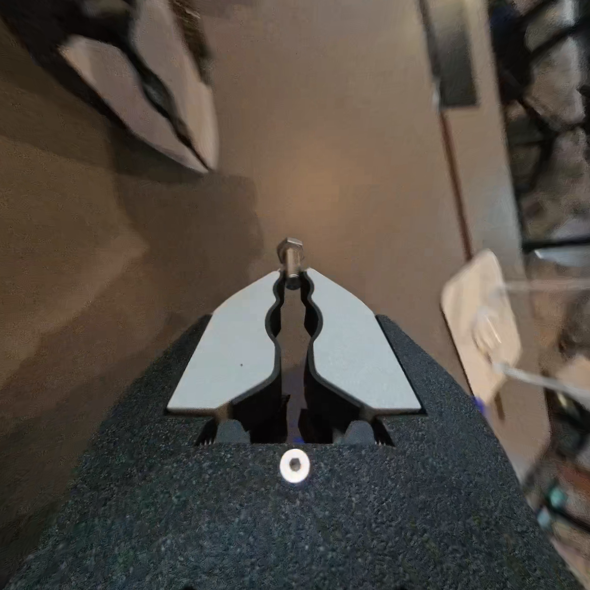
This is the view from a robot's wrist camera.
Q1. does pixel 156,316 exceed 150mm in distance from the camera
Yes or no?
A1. yes

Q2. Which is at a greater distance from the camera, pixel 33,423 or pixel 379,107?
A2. pixel 379,107

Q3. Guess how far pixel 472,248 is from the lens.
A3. It's 403mm away.

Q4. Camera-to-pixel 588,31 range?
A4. Depth: 2258mm.

